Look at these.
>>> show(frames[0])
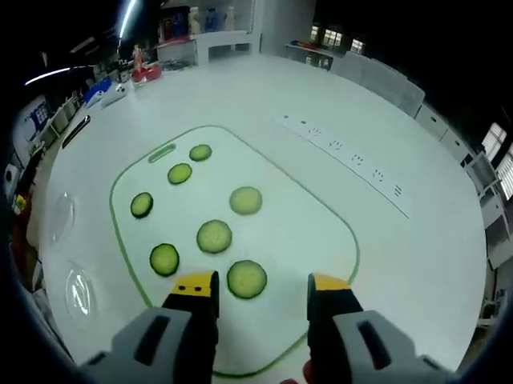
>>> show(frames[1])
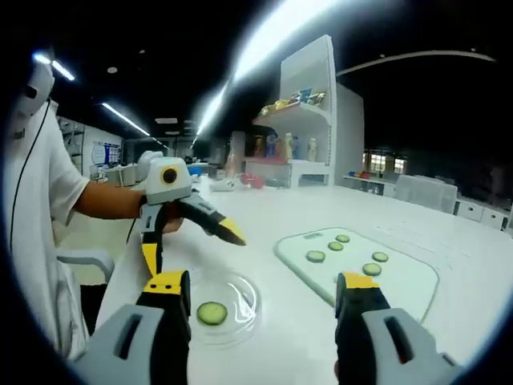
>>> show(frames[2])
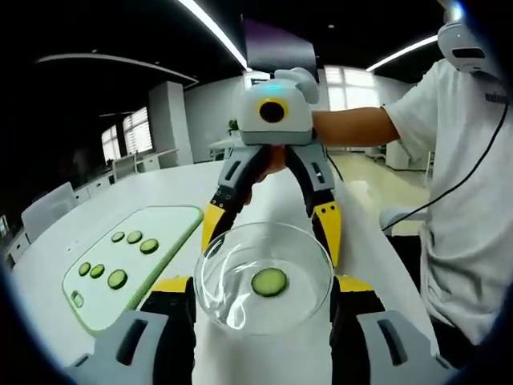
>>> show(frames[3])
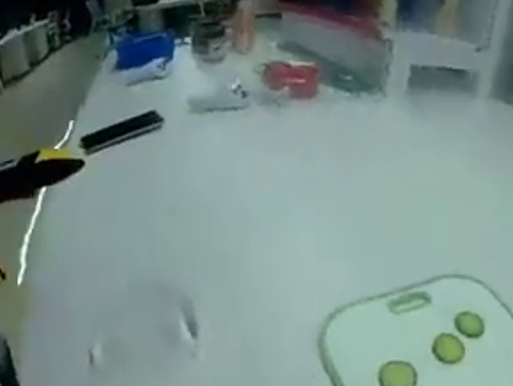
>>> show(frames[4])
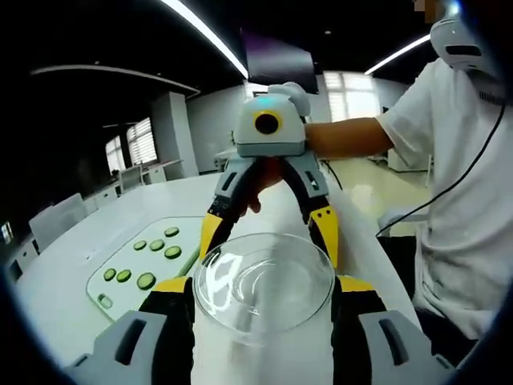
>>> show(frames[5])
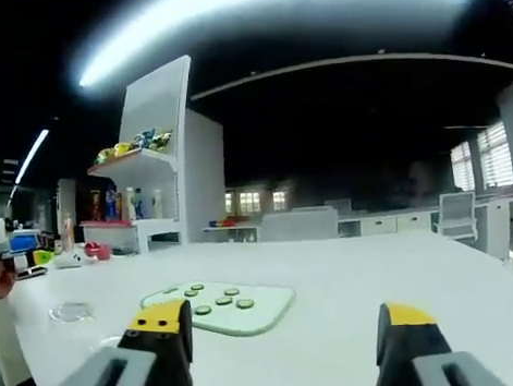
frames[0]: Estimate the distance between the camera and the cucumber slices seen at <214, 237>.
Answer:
The cucumber slices seen at <214, 237> sit about 14.0 cm away.
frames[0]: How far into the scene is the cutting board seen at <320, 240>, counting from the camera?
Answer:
About 15.0 cm.
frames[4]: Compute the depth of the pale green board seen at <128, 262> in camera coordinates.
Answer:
Estimated at 21.4 cm.
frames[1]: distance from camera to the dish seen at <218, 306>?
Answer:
The camera is 14.4 cm from the dish seen at <218, 306>.
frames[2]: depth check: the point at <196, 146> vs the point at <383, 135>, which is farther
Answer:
the point at <196, 146>
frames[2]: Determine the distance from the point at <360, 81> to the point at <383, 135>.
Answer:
About 515.5 cm.
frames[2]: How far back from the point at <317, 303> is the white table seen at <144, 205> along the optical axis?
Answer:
Approximately 24.9 cm.
